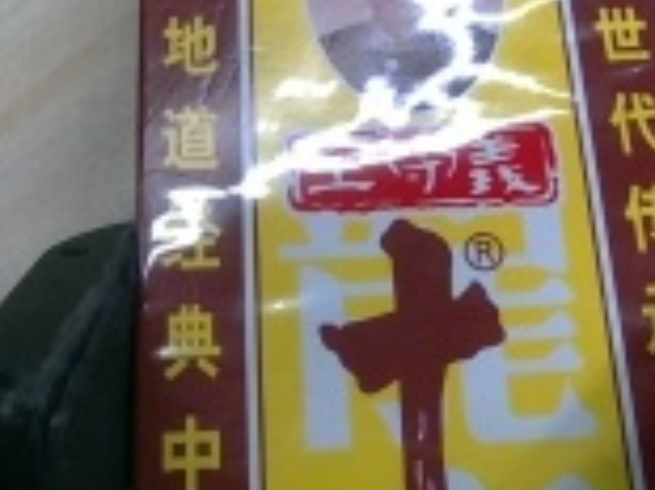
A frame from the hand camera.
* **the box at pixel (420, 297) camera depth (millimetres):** 82
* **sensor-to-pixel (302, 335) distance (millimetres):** 81
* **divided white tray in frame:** no
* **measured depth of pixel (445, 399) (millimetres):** 80
